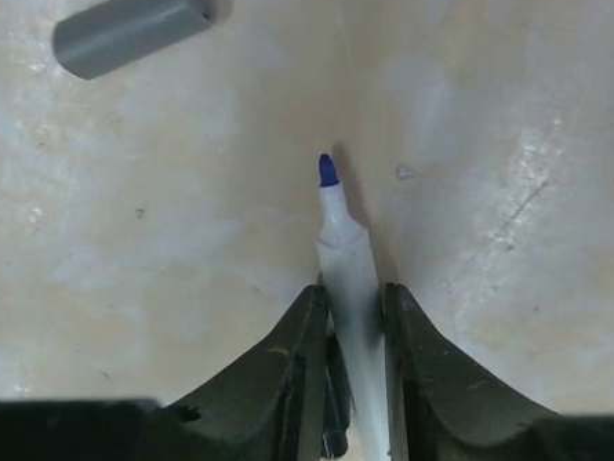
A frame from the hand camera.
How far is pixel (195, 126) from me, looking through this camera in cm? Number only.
13.8
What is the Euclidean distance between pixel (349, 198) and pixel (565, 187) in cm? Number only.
5.1
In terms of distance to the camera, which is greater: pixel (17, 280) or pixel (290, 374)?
pixel (17, 280)
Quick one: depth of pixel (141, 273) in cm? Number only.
15.5
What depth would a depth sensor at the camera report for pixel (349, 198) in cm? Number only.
14.1
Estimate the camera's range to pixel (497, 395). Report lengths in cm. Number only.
8.1
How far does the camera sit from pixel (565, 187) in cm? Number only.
13.5
